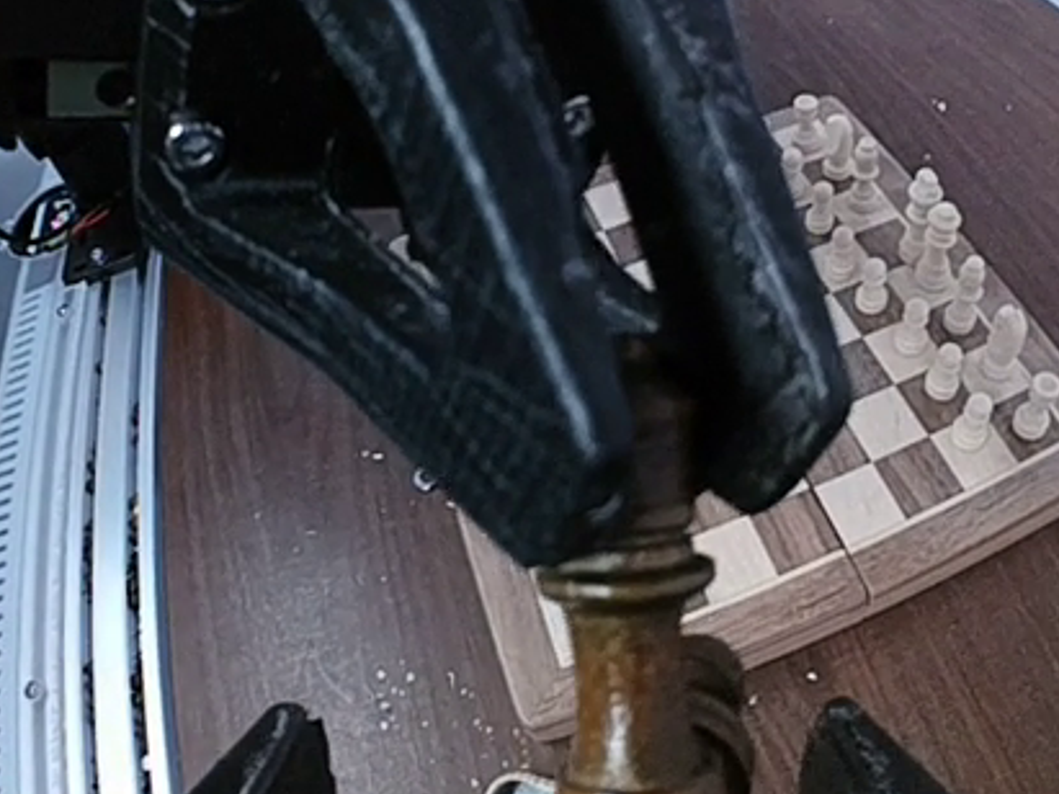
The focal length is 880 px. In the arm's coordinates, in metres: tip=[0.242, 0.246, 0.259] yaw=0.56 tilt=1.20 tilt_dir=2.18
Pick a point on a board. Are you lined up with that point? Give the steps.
Board: at (897, 506)
Going straight down, the gripper lands at: (560, 748)
Gap right in the picture ≈ 0.113 m
Gap up in the picture ≈ 0.142 m
Picture right, in the arm's axes = (cos(yaw), sin(yaw)) = (cos(0.56), sin(0.56)) = (0.847, 0.531)
Picture up, in the arm's axes = (-sin(yaw), cos(yaw)) = (-0.531, 0.847)
Move = gap right × picture right + gap up × picture up = 0.113 × (0.847, 0.531) + 0.142 × (-0.531, 0.847) = (0.020, 0.180) m
New position = tip + move = (0.242, 0.246) + (0.020, 0.180) = (0.262, 0.426) m
Length of the move = √(0.020² + 0.180²) = 0.181 m
Lined up (within 0.02 m)? 0.181 ≥ 0.02, so no
